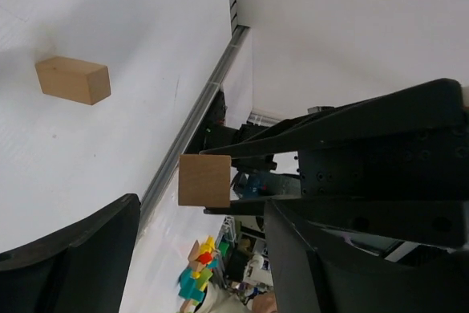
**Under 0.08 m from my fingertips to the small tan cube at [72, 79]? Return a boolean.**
False

